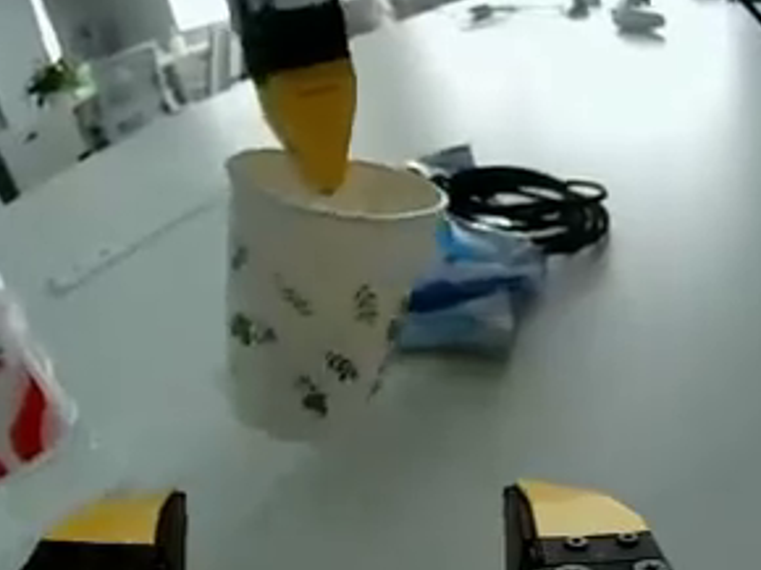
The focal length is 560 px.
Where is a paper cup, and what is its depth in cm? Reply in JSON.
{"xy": [321, 269], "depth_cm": 14.6}
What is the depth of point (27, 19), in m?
4.630
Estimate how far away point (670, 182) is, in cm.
33.2
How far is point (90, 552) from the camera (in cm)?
7.7
